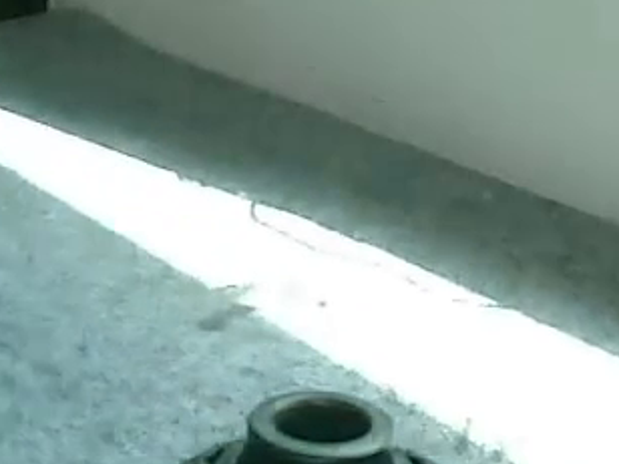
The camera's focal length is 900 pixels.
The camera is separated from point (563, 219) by 49.8 cm.
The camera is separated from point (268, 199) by 49.6 cm.
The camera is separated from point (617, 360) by 38.1 cm.
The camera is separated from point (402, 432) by 33.2 cm.
